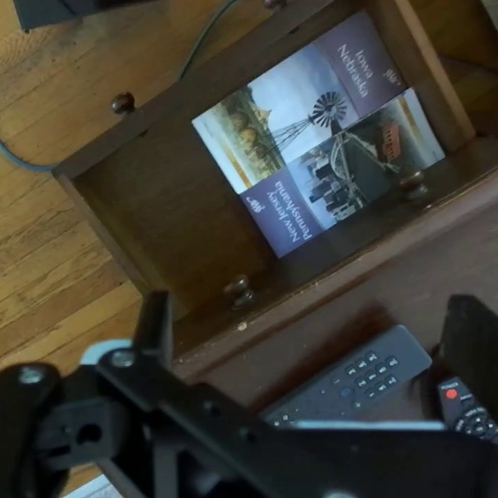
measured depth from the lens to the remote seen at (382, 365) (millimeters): 390
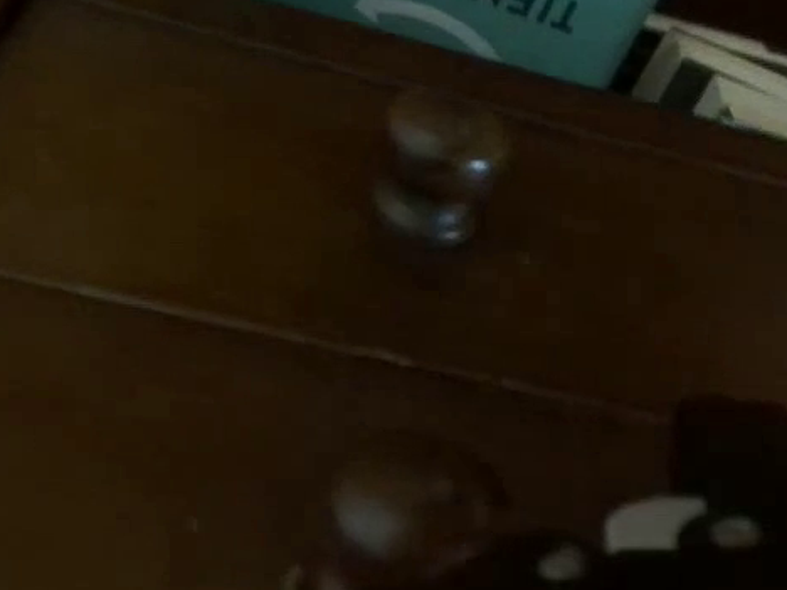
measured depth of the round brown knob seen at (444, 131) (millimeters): 239
